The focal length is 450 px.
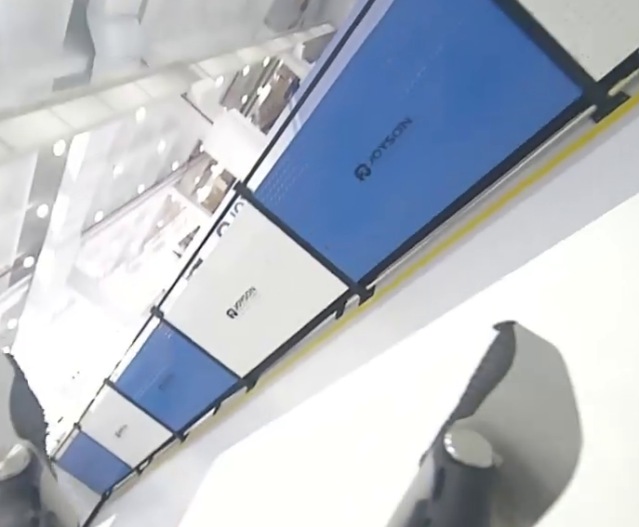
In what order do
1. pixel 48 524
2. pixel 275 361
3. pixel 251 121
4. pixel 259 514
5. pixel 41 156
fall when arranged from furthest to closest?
1. pixel 251 121
2. pixel 41 156
3. pixel 275 361
4. pixel 259 514
5. pixel 48 524

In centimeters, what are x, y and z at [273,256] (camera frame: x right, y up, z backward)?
(-29.7, 1.8, -280.5)

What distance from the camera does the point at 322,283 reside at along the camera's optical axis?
2840mm

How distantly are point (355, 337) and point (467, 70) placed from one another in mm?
1368

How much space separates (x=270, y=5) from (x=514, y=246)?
6396 millimetres

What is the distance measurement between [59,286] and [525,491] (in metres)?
6.612

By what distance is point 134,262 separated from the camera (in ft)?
18.892

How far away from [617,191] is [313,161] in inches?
52.70

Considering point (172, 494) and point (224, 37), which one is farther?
point (224, 37)

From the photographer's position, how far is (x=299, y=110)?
239.8 cm

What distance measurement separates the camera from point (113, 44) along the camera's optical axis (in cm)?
521.8

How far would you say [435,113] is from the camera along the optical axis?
230.1 centimetres

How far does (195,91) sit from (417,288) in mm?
4827

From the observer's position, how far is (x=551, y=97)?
2210 mm

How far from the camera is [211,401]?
350.1 centimetres

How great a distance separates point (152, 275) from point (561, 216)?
5.149 metres

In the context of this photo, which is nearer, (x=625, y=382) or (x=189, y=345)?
(x=625, y=382)

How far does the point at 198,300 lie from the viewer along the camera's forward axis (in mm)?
3065

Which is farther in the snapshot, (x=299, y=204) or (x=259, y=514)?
(x=299, y=204)

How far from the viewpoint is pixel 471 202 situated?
2.472 m

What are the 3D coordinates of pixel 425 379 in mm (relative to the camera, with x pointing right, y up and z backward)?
(119, -136, -488)

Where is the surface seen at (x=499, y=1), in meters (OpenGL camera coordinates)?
(0.705, 1.036, -2.092)

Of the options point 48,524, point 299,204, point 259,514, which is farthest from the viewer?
point 299,204
